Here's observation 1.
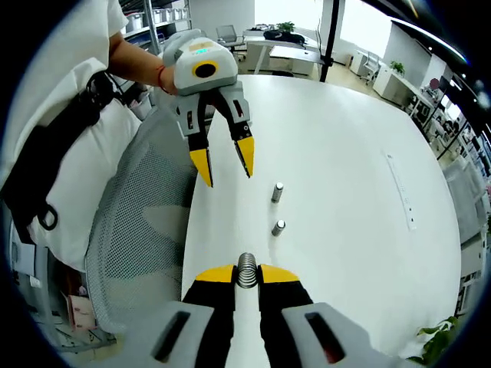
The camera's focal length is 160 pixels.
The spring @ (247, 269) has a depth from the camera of 11cm.
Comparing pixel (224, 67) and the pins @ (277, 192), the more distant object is the pins @ (277, 192).
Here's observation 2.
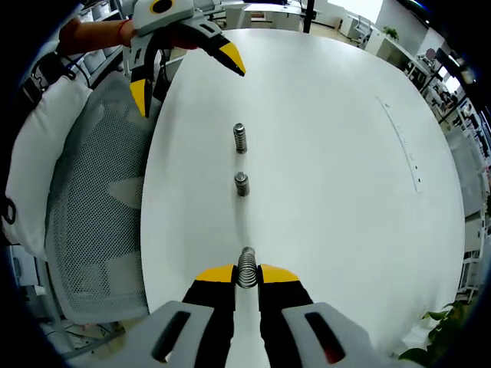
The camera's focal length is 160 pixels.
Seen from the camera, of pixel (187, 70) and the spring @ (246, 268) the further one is pixel (187, 70).
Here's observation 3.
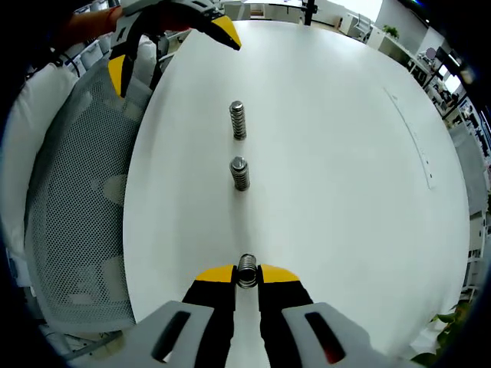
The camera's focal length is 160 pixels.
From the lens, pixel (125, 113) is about 21cm away.
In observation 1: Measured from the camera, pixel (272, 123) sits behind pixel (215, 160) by 6cm.
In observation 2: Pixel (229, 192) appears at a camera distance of 23cm.
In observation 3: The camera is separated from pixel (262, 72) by 25cm.
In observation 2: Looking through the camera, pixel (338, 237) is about 21cm away.
